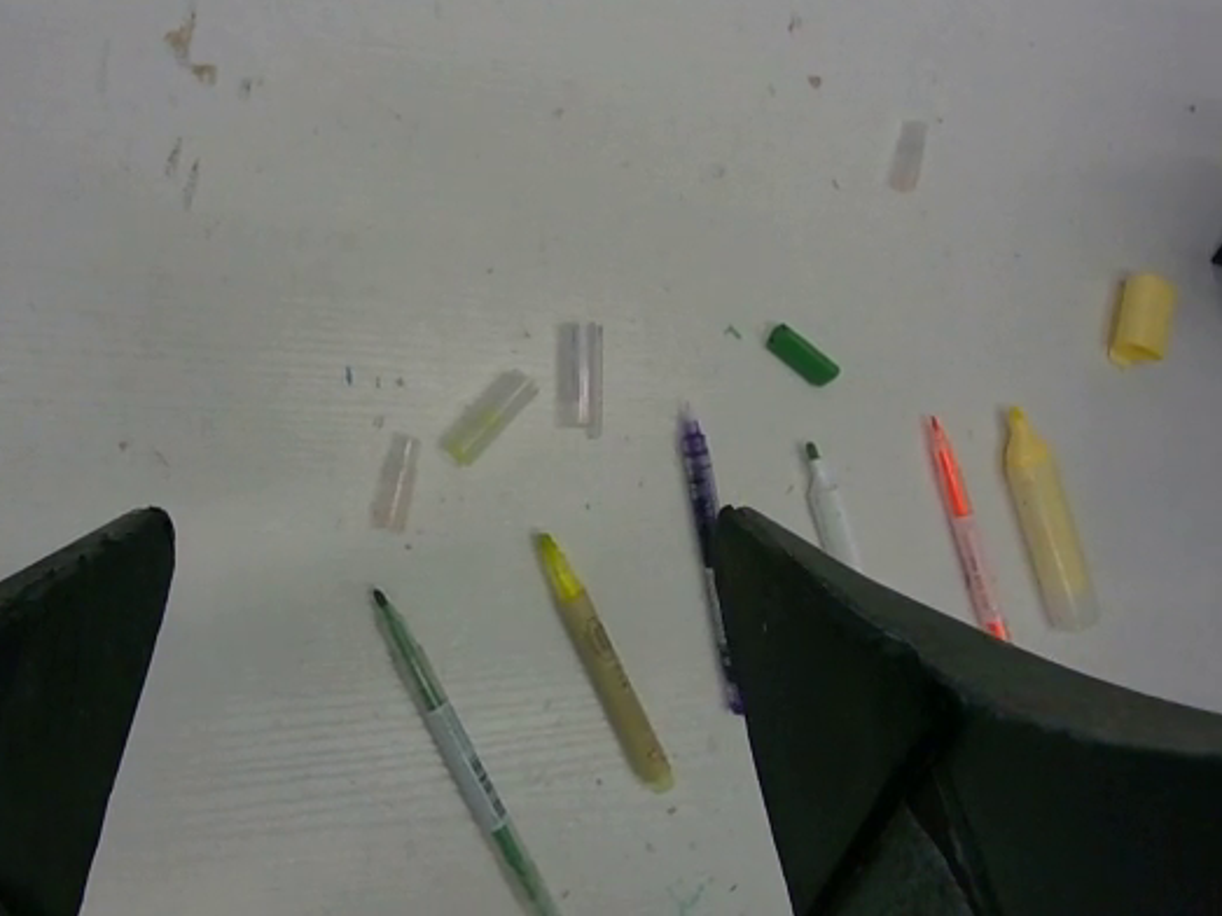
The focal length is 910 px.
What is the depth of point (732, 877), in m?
0.349
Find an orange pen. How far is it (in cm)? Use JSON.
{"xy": [949, 477], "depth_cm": 39.8}
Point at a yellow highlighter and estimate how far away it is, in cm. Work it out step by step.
Pixel: (592, 641)
Edge pixels: (540, 534), (663, 791)
Apparent size = sqrt((663 - 540)^2 + (791 - 534)^2) = 285 px
Actual size: about 10.8 cm
Depth = focal length * actual size / apparent size = 910 * 10.8 / 285 = 34.5 cm
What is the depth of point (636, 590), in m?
0.349
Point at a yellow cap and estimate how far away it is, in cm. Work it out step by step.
Pixel: (1148, 302)
Edge pixels: (1134, 365), (1152, 273)
Apparent size = sqrt((1152 - 1134)^2 + (365 - 273)^2) = 94 px
Actual size: about 4.5 cm
Depth = focal length * actual size / apparent size = 910 * 4.5 / 94 = 43.6 cm
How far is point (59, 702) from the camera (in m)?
0.105
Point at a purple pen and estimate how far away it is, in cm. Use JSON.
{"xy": [690, 435], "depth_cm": 35.9}
